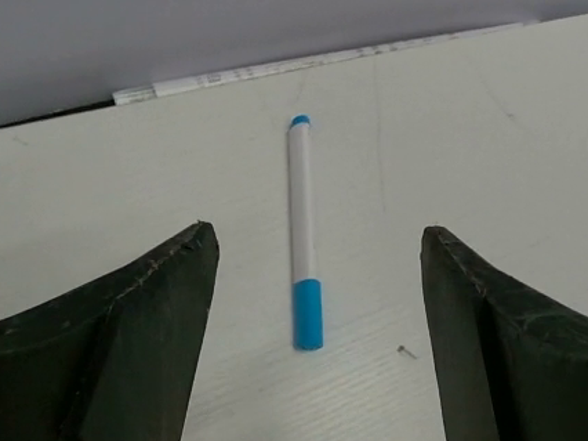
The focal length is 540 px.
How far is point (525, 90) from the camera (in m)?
0.37
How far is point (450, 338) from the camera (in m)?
0.11
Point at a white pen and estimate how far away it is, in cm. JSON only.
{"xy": [305, 213], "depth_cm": 28.0}
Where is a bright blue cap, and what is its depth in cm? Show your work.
Position in the image: (308, 313)
Opposite edges: (306, 279), (309, 350)
Apparent size = sqrt((309 - 306)^2 + (350 - 279)^2) = 71 px
True size ≈ 3.2 cm
Distance from the camera = focal length * true size / apparent size = 540 * 3.2 / 71 = 24.3 cm
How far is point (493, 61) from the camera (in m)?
0.38
